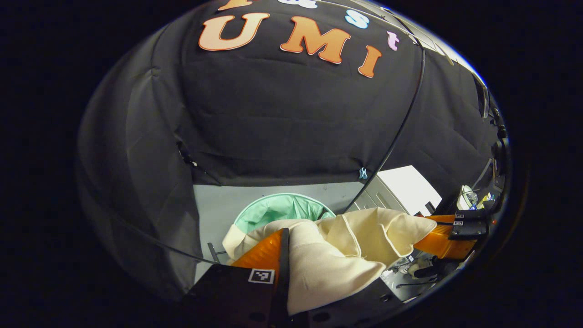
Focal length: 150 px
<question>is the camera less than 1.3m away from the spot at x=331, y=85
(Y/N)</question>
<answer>Y</answer>
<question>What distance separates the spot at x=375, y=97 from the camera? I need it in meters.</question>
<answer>0.690</answer>
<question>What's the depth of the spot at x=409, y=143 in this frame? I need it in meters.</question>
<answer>0.781</answer>
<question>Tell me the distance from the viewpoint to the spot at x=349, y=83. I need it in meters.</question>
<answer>0.636</answer>
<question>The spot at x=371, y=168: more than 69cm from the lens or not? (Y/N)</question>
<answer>Y</answer>
